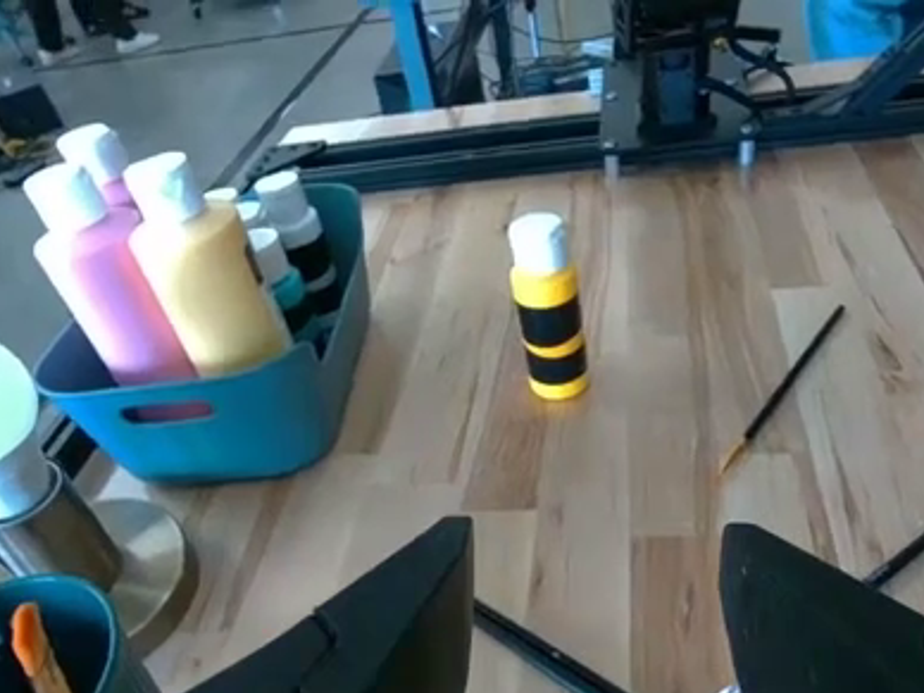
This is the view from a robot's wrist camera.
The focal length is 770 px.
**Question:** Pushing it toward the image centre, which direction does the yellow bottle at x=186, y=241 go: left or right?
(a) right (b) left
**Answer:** (a) right

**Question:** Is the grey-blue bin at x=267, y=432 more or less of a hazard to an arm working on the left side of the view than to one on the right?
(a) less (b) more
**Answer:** (b) more

